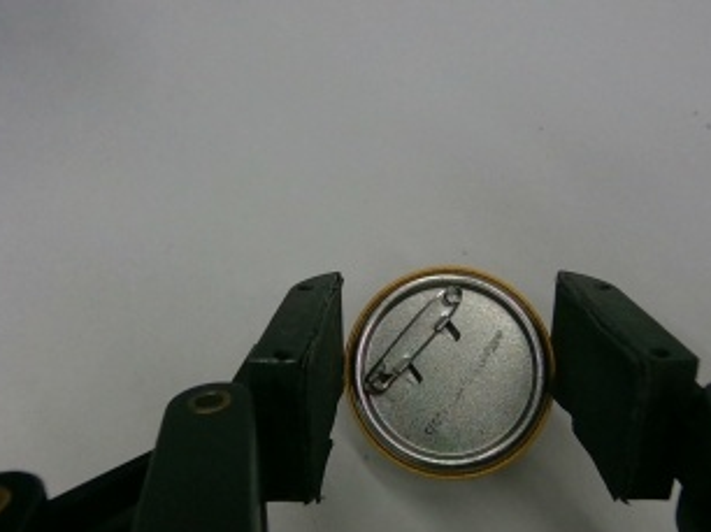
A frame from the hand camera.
**Question:** Along the viewing direction, how far away is the round pin badge?
(A) 0.063 m (B) 0.031 m (C) 0.090 m (D) 0.044 m
**Answer:** C

**Question:** 0.02 m wide hole, the round pin badge pass or not
(A) No (B) Yes
**Answer:** A

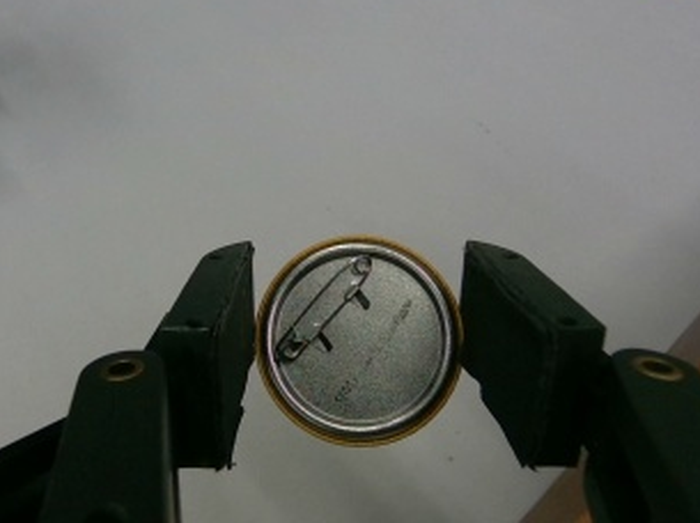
**Question:** Along the viewing direction, how far away is the round pin badge?
(A) 0.152 m (B) 0.087 m (C) 0.264 m
**Answer:** B

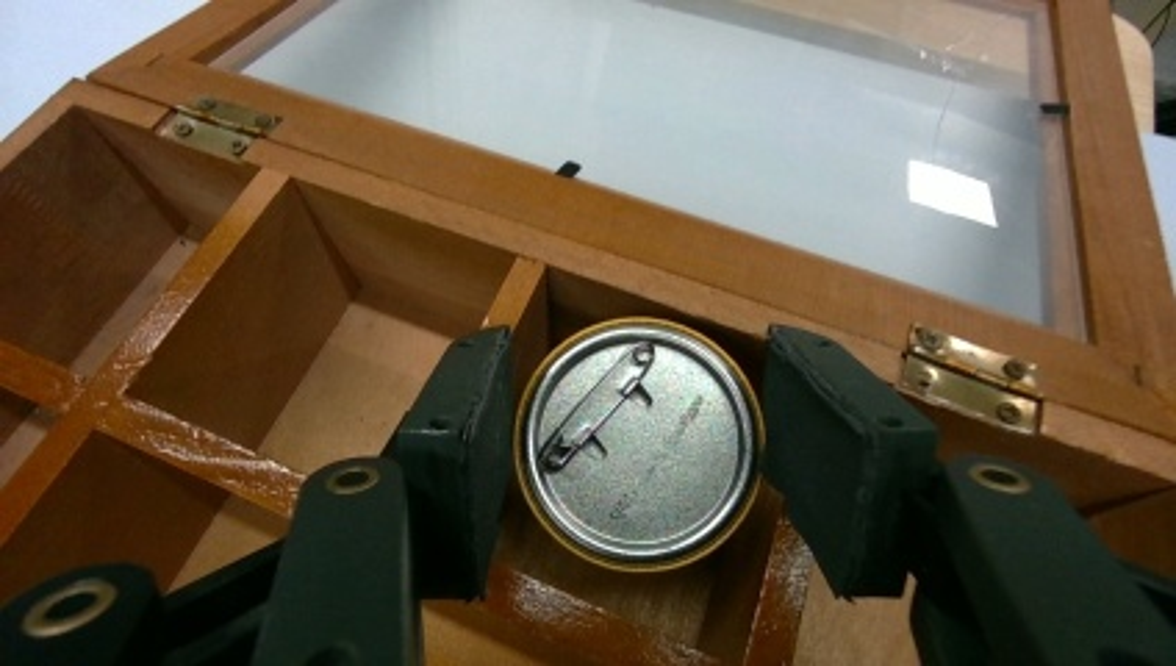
**Question:** Along the viewing direction, how far away is the round pin badge?
(A) 0.411 m (B) 0.040 m (C) 0.190 m (D) 0.087 m
**Answer:** D

